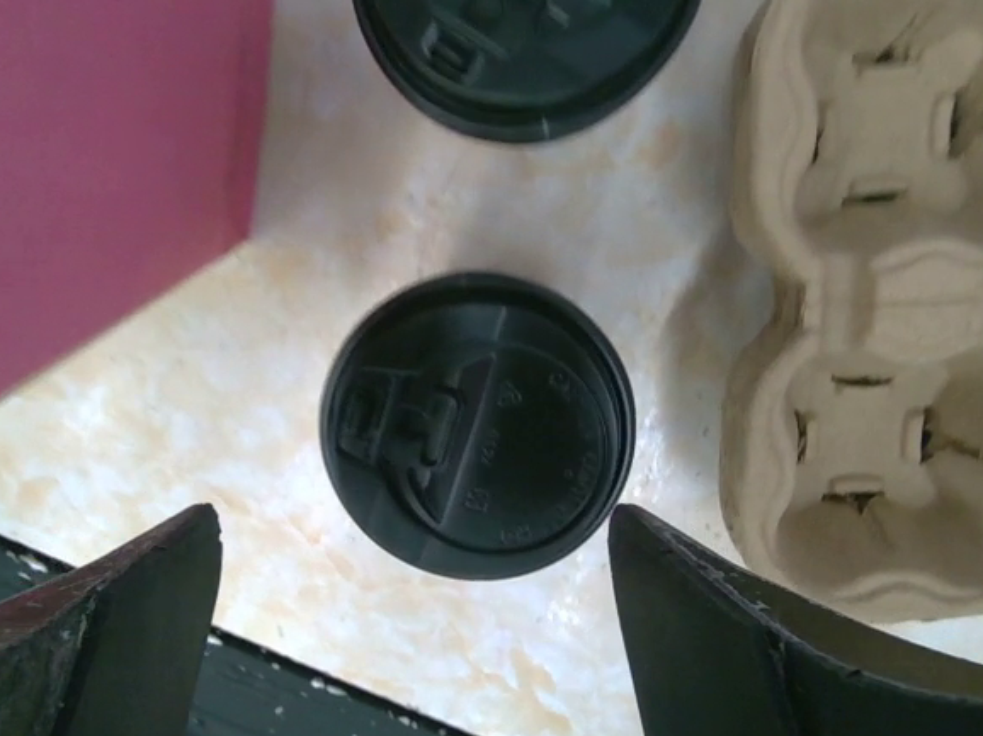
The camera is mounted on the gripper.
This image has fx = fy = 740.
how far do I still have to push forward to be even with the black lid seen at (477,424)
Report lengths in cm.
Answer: 4.7 cm
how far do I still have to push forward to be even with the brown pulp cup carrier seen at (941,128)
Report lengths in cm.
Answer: 15.1 cm
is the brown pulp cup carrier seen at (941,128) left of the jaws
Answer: No
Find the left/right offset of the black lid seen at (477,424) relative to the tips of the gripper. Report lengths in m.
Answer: Right: 0.016 m
